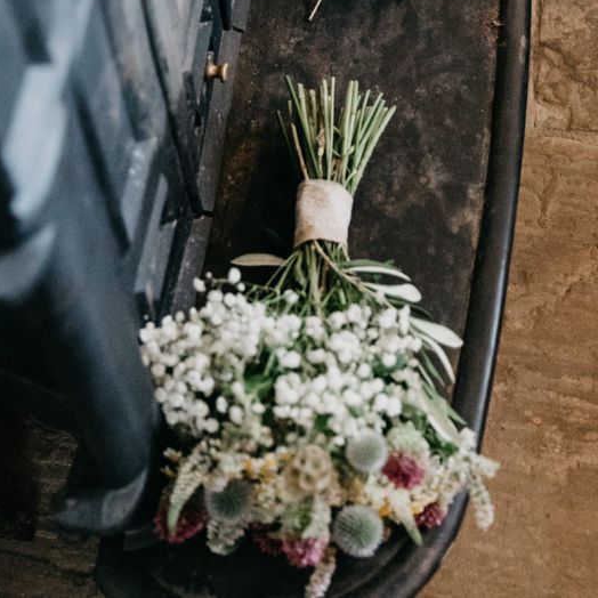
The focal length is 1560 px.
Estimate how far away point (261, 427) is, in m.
1.110
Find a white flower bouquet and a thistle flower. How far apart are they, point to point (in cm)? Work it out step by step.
White flower bouquet: pixel (314, 382), depth ≈ 110.6 cm
Thistle flower: pixel (357, 531), depth ≈ 111.7 cm
Gap in the image plane ≈ 11.2 cm
Depth gap = 111.7 − 110.6 = 1.1 cm
Total distance = √(gap in the image plane² + depth gap²) = √(11.2² + 1.1²) = 11.3 cm
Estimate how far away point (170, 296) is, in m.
1.249
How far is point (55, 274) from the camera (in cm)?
91.0
